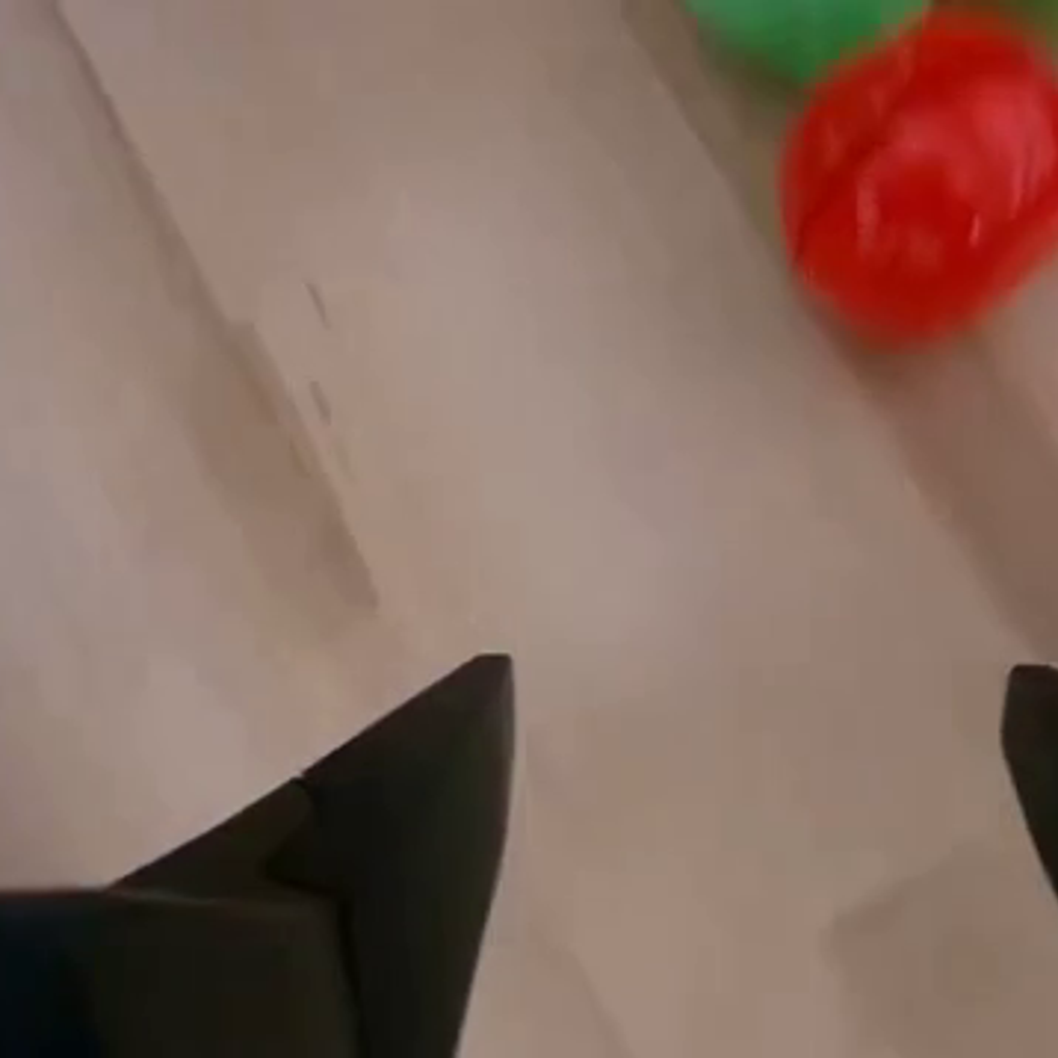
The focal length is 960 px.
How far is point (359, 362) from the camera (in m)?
0.22
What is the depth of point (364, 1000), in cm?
6.3
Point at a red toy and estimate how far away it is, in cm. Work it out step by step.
Position in the image: (932, 172)
Endpoints: (858, 56), (1004, 299)
Span in pixels = √((1004 − 858)² + (299 − 56)²) = 283 px
Real span ≈ 4.8 cm
Distance from the camera = focal length × real span / span in pixels = 960 × 4.8 / 283 = 16.3 cm
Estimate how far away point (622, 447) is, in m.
0.21
